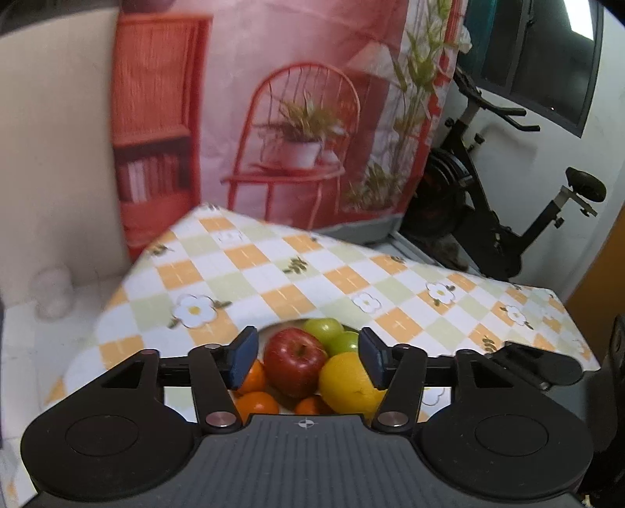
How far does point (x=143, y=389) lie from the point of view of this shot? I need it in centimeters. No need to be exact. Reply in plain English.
Point (x=143, y=389) sits 7 centimeters from the camera.
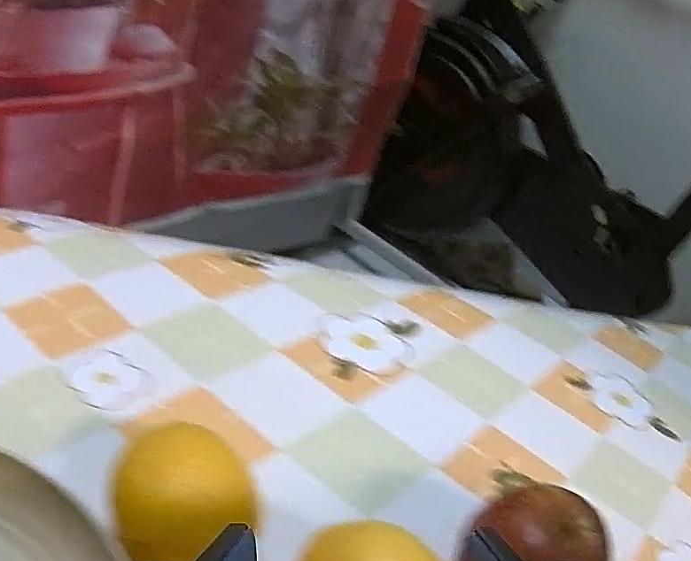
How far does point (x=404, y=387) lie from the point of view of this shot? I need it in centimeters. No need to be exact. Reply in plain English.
Point (x=404, y=387) sits 37 centimeters from the camera.
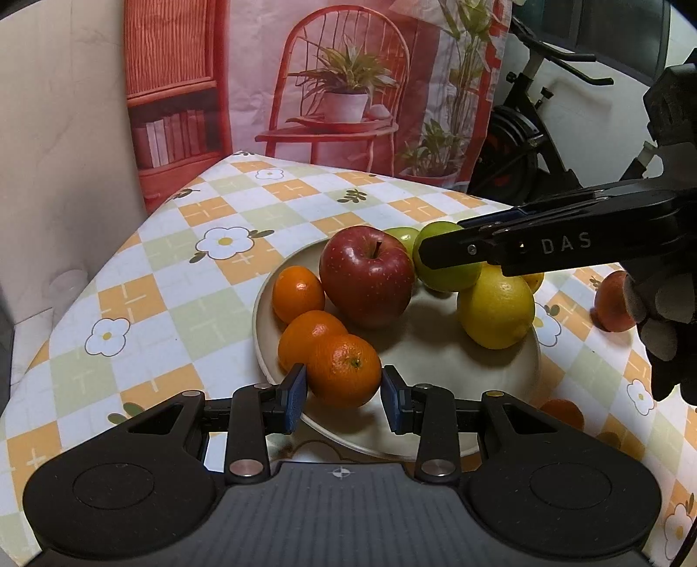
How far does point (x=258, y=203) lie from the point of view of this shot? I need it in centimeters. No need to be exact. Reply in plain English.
Point (x=258, y=203) sits 36 centimeters from the camera.
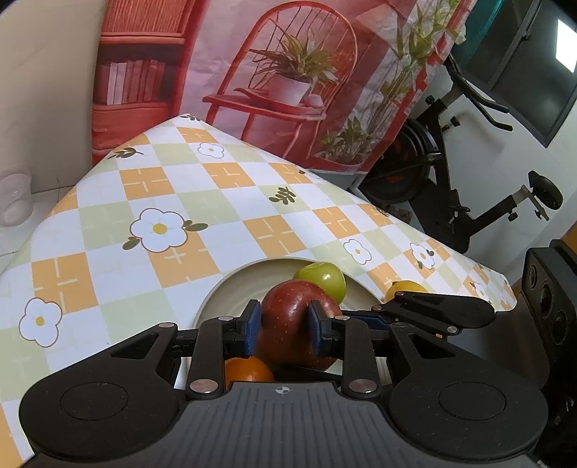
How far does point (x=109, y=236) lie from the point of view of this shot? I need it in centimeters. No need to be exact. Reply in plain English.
Point (x=109, y=236) sits 21 centimeters from the camera.
